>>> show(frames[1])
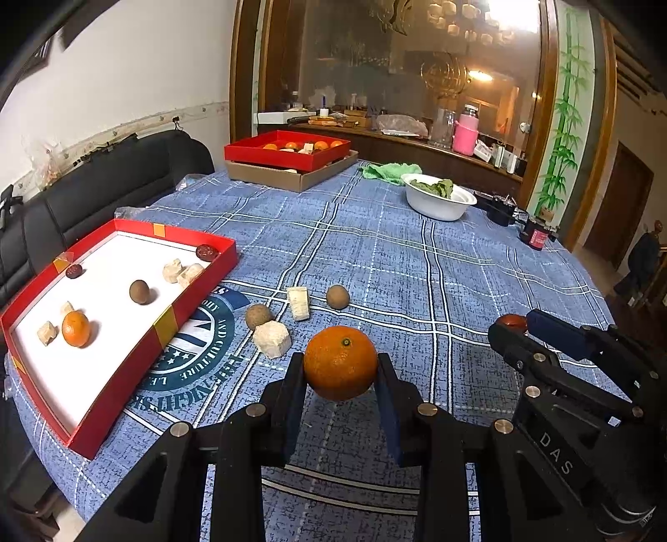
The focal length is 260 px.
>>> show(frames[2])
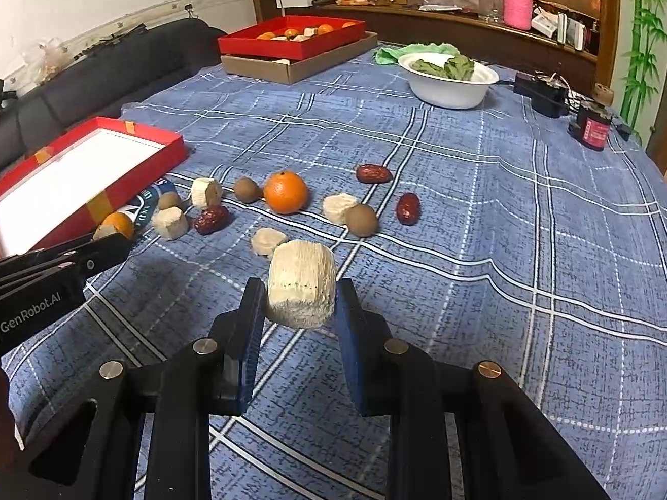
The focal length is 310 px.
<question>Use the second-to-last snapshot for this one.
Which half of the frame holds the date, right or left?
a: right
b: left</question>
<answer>a: right</answer>
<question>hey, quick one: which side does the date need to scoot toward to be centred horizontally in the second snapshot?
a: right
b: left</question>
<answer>a: right</answer>
